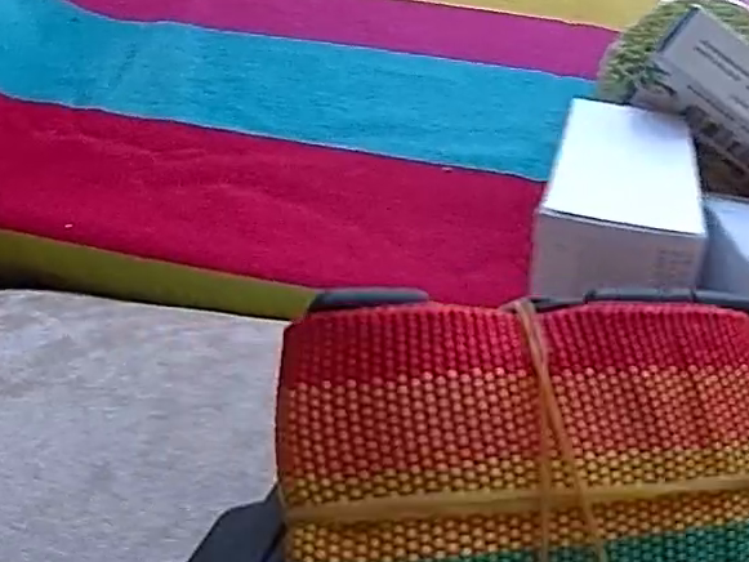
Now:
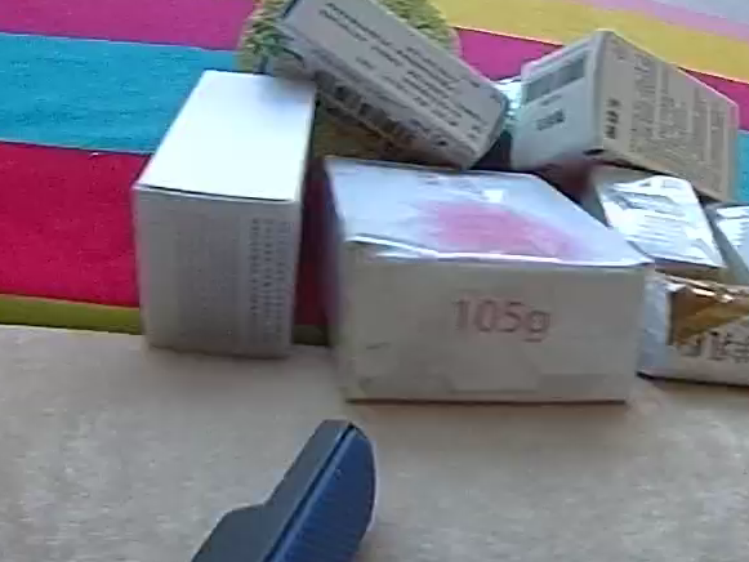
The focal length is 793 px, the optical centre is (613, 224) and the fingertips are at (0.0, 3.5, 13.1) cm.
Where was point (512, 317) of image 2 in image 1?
out of view
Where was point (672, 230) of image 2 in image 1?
out of view
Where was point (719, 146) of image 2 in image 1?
out of view
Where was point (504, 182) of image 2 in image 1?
out of view
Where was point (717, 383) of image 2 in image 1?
out of view
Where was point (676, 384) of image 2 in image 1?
out of view
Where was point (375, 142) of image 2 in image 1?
[739, 179]
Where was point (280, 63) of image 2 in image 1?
[649, 96]
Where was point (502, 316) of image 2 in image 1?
out of view
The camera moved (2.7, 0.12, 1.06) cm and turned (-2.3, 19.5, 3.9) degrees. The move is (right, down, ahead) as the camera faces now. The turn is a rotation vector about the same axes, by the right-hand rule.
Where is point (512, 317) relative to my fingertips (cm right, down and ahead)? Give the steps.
In image 1: out of view, so can't triangulate
Depth: about 15.6 cm
Right of the camera = (x - centre x) * depth / focal length = (512 - 613) * 15.6 / 793 = -2.0 cm
Down from the camera = (y - centre y) * depth / focal length = (317 - 224) * 15.6 / 793 = 1.8 cm
From the fingertips = (right, down, depth) - fingertips = (-2.0, 1.8, 15.6) - (0.0, 3.5, 13.1) = (-2.0, -1.7, 2.5) cm
Between the fingers? no
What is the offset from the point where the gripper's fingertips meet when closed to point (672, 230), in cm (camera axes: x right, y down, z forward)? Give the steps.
In image 1: out of view, so can't triangulate
Depth: about 21.8 cm
Right of the camera = (x - centre x) * depth / focal length = (672 - 613) * 21.8 / 793 = 1.6 cm
Down from the camera = (y - centre y) * depth / focal length = (230 - 224) * 21.8 / 793 = 0.2 cm
From the fingertips = (right, down, depth) - fingertips = (1.6, 0.2, 21.8) - (0.0, 3.5, 13.1) = (1.6, -3.3, 8.7) cm
Between the fingers? no
